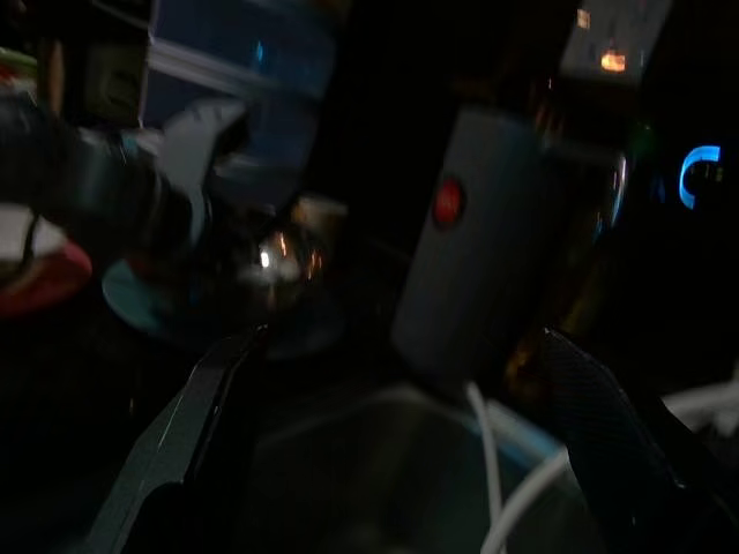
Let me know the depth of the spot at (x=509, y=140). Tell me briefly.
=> I'd say 14.8in.
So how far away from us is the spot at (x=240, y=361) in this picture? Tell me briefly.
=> 3.4in or so.
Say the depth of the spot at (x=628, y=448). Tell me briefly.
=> Looks like 3.0in.
